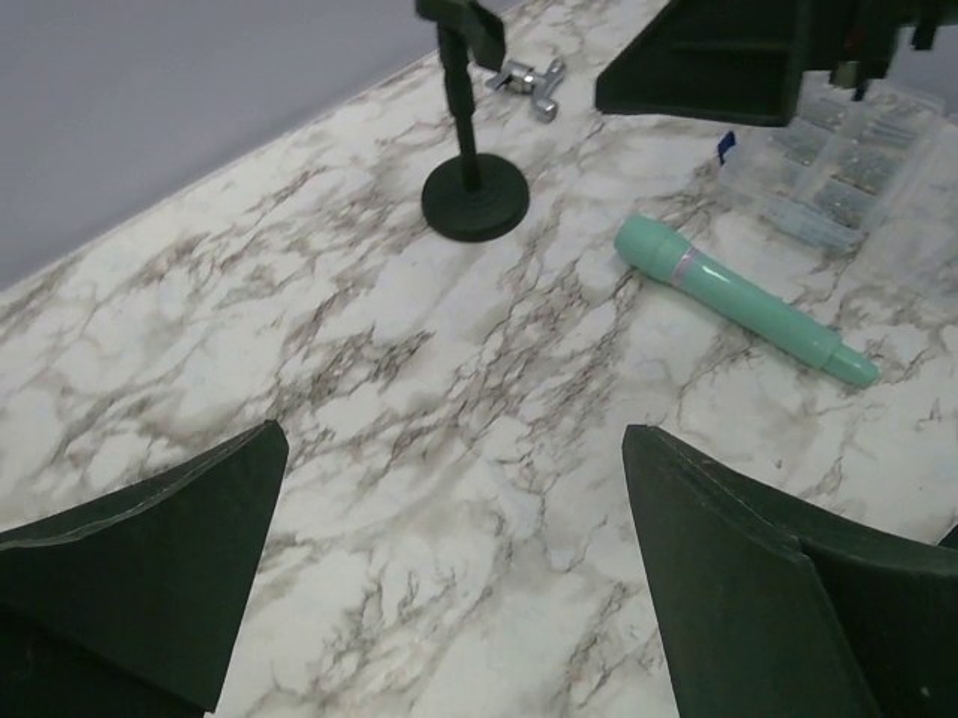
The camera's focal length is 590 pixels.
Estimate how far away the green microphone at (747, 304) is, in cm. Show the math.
Real span ≈ 23.4 cm
Endpoints: (622, 229), (875, 381)
Span in the image = √((875 - 622)² + (381 - 229)²) = 295 px
Depth = focal length × real span / span in the image = 590 × 23.4 / 295 = 46.8 cm
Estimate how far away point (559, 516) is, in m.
0.44
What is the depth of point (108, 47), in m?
0.51
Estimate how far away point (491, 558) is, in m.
0.43
